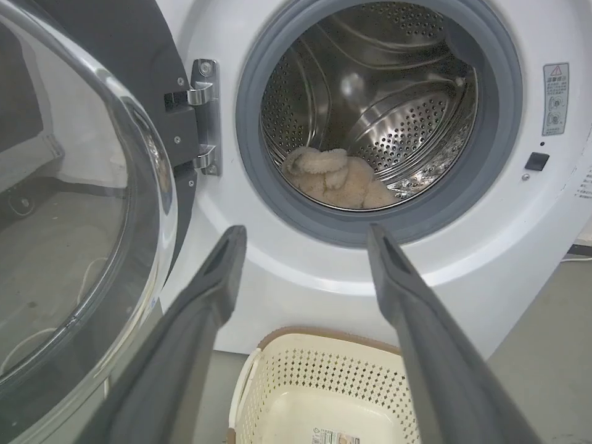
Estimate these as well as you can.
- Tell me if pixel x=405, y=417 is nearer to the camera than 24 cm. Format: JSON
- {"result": false}
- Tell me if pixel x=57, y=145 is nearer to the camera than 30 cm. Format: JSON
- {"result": true}
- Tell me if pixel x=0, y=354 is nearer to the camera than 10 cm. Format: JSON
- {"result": false}
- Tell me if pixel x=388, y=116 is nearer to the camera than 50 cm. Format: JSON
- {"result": false}
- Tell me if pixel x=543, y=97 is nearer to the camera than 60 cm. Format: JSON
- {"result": true}
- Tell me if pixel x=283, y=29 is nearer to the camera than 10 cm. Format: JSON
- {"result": false}
